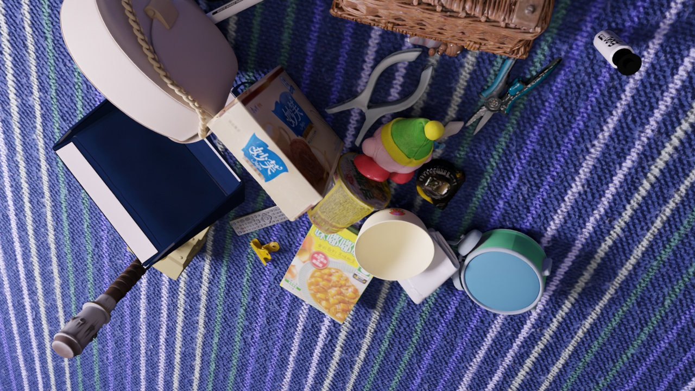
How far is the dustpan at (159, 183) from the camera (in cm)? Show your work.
Opposite edges: (99, 103), (199, 233)
True size parallel to the image plane ≈ 23.8 cm
Size in pixels = sqrt((199 - 99)^2 + (233 - 103)^2) = 164 px
Focal length ≈ 500 px
Depth = focal length * true size / size in pixels = 500 * 23.8 / 164 = 72.6 cm
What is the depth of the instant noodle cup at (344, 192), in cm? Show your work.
Opposite edges: (368, 178), (319, 230)
True size parallel to the image plane ≈ 10.8 cm
Size in pixels = sqrt((368 - 319)^2 + (230 - 178)^2) = 71 px
Depth = focal length * true size / size in pixels = 500 * 10.8 / 71 = 76.1 cm
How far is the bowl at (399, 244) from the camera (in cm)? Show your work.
Opposite edges: (354, 244), (434, 244)
True size parallel to the image plane ≈ 12.1 cm
Size in pixels = 434 - 354 = 80 px
Depth = focal length * true size / size in pixels = 500 * 12.1 / 80 = 75.6 cm
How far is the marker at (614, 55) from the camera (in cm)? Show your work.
Opposite edges: (598, 32), (637, 71)
True size parallel to the image plane ≈ 6.2 cm
Size in pixels = sqrt((637 - 598)^2 + (71 - 32)^2) = 55 px
Depth = focal length * true size / size in pixels = 500 * 6.2 / 55 = 56.4 cm
